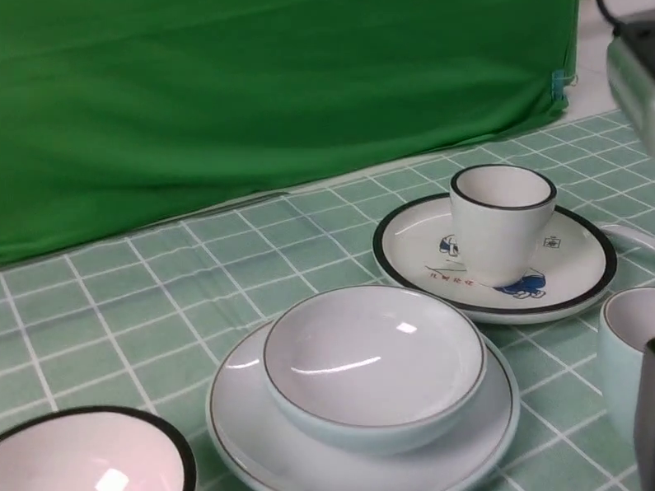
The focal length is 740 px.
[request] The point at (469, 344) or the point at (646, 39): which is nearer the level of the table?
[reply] It's the point at (469, 344).
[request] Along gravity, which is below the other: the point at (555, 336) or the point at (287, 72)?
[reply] The point at (555, 336) is lower.
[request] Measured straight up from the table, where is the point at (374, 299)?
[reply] It's 1.8 inches up.
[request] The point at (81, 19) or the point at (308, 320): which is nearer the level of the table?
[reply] It's the point at (308, 320).
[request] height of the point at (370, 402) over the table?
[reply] It's 1.0 inches up.
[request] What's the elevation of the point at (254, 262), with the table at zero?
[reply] It's 0.0 inches up.
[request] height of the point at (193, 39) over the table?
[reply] It's 5.9 inches up.
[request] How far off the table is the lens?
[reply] The camera is at 12.7 inches.
